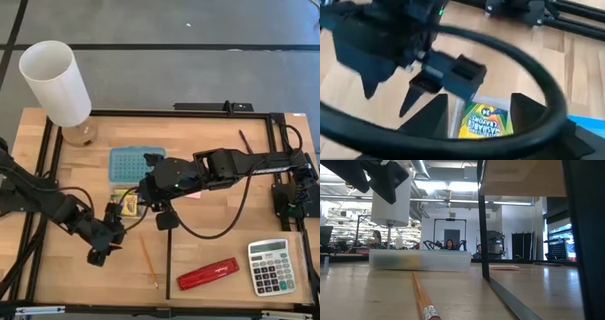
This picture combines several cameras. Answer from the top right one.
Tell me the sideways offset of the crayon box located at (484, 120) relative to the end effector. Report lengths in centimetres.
Right 3.3 cm.
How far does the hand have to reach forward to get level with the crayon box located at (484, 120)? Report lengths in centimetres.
24.2 cm.
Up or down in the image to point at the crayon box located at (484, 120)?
Down.
